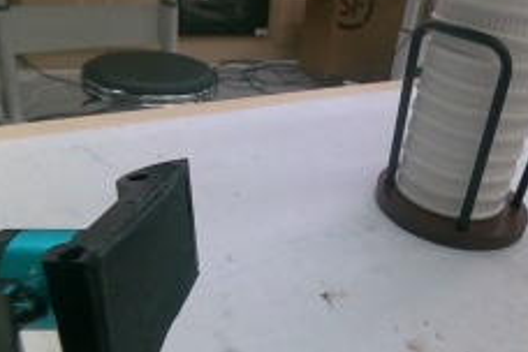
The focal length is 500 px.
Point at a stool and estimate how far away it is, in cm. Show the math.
Position in the image: (133, 77)
Edges: (82, 78), (216, 78)
Size in the image = 216 - 82 = 134 px
Real size ~ 29.6 cm
Depth = focal length * real size / size in the image = 500 * 29.6 / 134 = 110.4 cm
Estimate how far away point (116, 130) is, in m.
0.393
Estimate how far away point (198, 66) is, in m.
1.284
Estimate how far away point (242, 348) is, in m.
0.219
